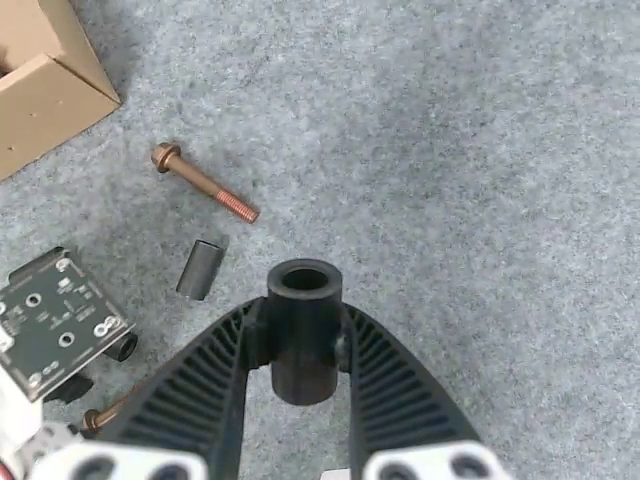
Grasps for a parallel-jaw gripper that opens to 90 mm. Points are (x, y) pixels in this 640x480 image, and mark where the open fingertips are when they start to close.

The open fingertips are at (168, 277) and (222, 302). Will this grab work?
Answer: Yes

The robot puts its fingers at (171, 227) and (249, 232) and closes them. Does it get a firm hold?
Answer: No

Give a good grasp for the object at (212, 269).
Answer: [[175, 258], [232, 282]]

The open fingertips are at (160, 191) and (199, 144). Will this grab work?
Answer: Yes

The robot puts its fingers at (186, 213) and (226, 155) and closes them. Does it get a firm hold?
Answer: Yes

